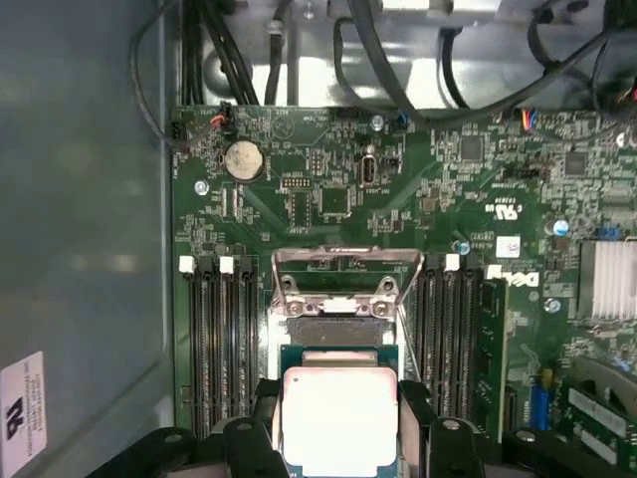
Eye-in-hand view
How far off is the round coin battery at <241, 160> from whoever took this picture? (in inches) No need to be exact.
~8 in

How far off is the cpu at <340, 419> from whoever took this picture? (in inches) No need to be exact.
~6 in

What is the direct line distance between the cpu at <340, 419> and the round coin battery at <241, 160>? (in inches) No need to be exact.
~5 in

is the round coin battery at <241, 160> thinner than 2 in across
yes

